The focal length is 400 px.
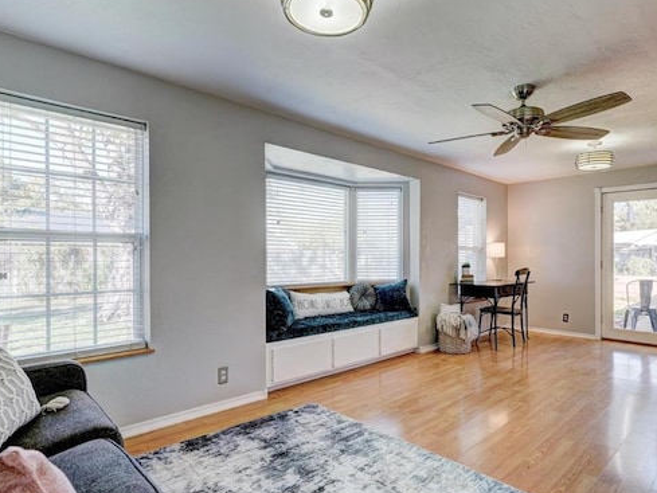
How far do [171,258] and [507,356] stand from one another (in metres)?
3.79

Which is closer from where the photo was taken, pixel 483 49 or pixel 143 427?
pixel 483 49

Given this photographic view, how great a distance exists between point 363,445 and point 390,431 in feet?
0.91

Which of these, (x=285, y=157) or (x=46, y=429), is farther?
(x=285, y=157)

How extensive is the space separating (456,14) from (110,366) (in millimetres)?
2857

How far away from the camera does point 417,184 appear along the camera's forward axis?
4802 millimetres

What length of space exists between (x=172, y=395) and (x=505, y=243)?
17.6 feet

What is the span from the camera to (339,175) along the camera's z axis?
466 centimetres

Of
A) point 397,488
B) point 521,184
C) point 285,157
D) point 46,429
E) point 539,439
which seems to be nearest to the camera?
point 46,429

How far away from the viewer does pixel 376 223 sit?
5032 mm

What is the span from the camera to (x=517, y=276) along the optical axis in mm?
5086

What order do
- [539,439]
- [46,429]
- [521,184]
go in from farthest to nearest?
1. [521,184]
2. [539,439]
3. [46,429]

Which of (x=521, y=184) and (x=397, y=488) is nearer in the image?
(x=397, y=488)

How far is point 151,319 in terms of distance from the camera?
2794 mm

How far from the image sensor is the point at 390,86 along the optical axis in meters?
2.84

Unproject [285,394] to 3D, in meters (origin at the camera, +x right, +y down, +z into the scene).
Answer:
(-0.36, 1.28, 3.46)

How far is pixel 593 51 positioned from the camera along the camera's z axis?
7.44ft

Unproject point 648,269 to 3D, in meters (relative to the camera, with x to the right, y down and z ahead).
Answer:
(4.16, 0.30, 4.88)

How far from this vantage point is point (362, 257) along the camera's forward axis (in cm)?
501

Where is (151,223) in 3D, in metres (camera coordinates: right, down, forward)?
(-1.19, -0.15, 2.80)

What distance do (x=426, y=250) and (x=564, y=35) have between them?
3014 mm

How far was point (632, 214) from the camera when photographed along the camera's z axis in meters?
5.05

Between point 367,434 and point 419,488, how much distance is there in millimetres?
655
